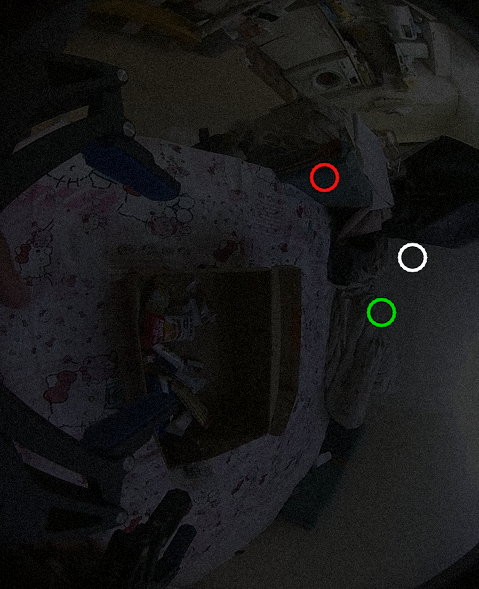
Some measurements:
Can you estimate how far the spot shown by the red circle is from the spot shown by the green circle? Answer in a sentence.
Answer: The straight-line distance between the spot shown by the green circle and the spot shown by the red circle is 1.349 m.
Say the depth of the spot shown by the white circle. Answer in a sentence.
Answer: Looking through the camera, the spot shown by the white circle is about 1.289 m away.
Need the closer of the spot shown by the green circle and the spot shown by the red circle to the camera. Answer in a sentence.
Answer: Of the spot shown by the green circle and the spot shown by the red circle, the shallower in depth is the spot shown by the red circle.
